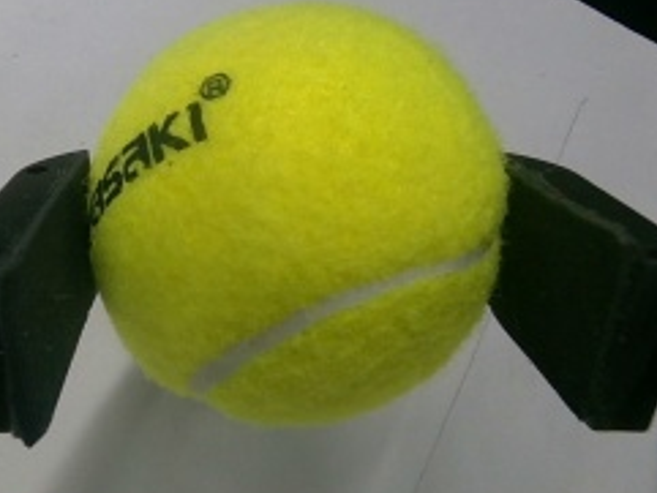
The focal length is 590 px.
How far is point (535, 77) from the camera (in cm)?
24.4
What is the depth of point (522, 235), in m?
0.091
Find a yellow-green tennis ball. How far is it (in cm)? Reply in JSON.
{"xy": [301, 181], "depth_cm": 6.2}
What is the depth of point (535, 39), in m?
0.257
